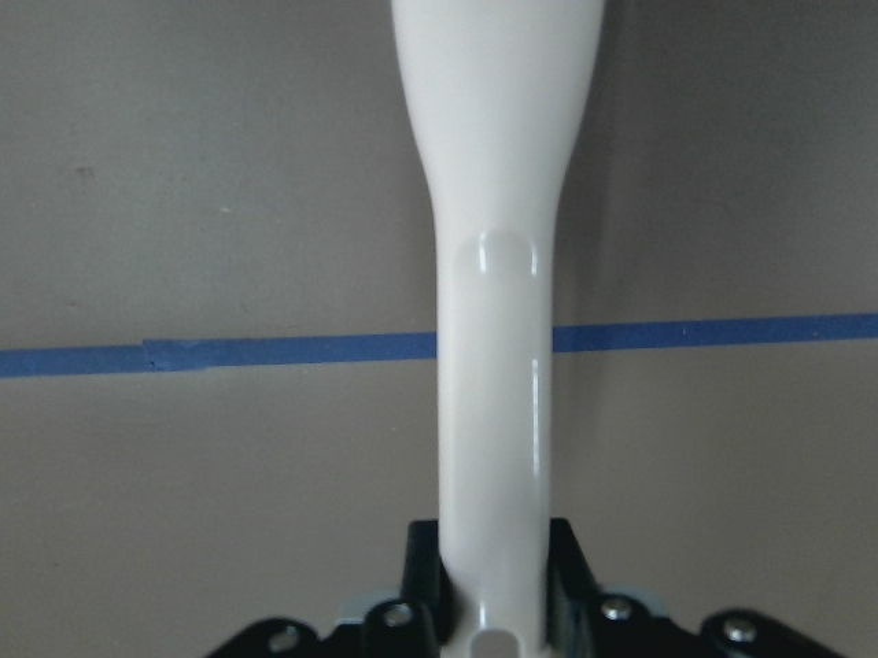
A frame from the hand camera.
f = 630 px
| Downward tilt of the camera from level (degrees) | 62 deg |
